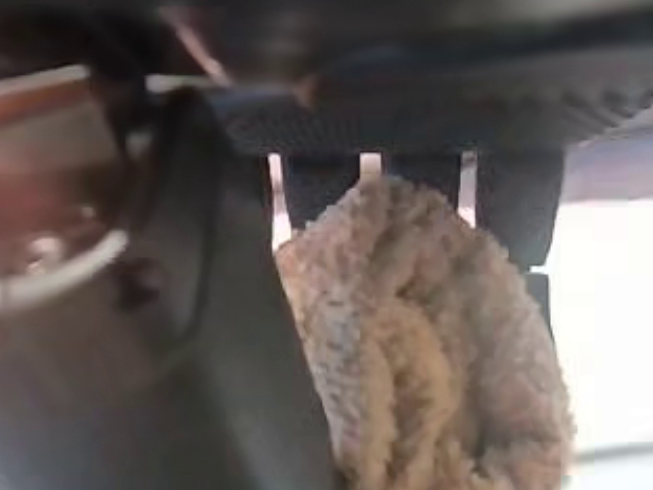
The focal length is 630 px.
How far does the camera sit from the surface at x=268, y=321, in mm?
70 millimetres.
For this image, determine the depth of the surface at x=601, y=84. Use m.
Looks like 0.065 metres.
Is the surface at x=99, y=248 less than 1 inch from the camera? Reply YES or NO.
NO.
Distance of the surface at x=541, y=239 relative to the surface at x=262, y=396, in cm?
About 6.7 centimetres, straight-line.
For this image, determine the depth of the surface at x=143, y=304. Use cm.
Maybe 5.7 centimetres.
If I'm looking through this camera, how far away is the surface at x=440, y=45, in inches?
The camera is 2.2 inches from the surface at x=440, y=45.
